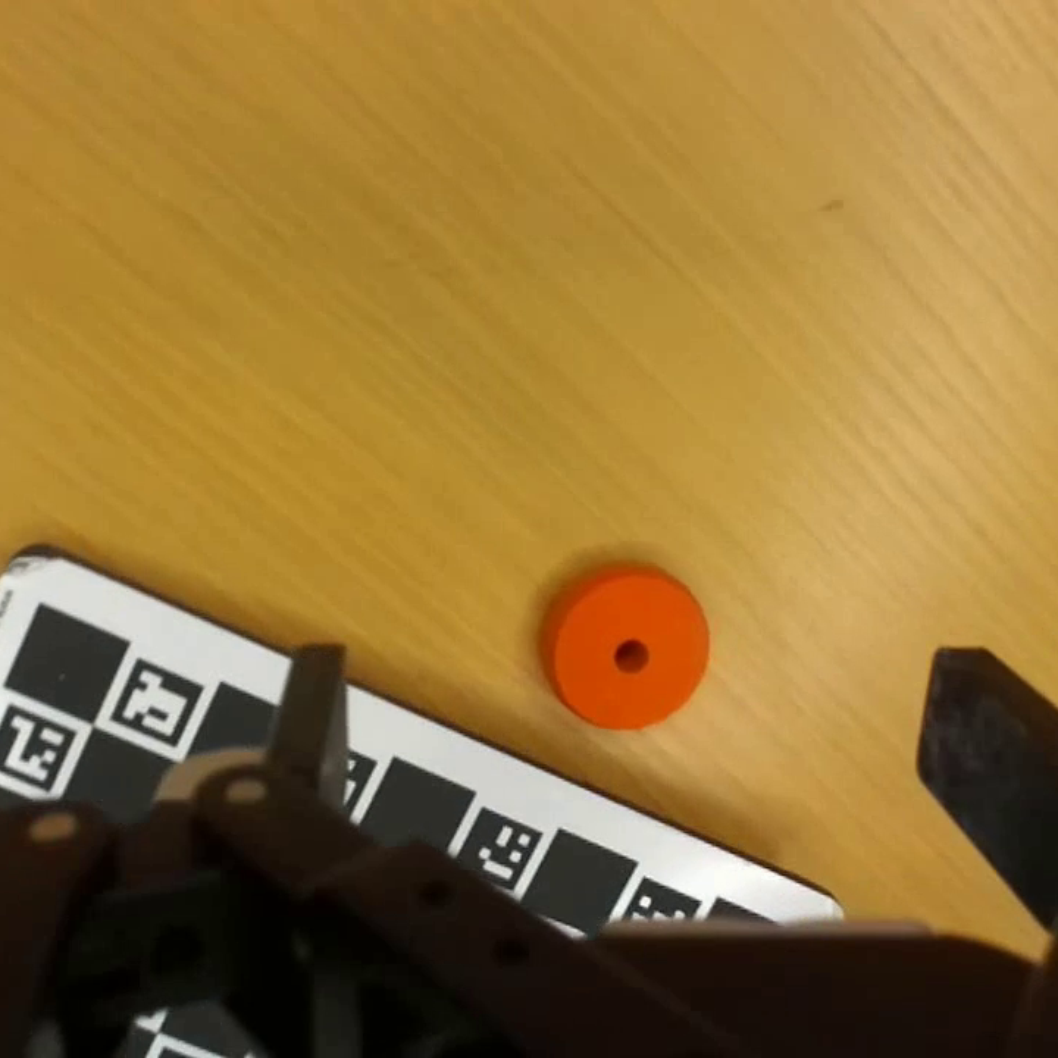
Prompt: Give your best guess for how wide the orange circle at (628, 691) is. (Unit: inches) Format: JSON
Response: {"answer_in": 1.5}

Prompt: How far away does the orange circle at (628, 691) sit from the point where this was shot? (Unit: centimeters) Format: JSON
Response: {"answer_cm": 23.4}

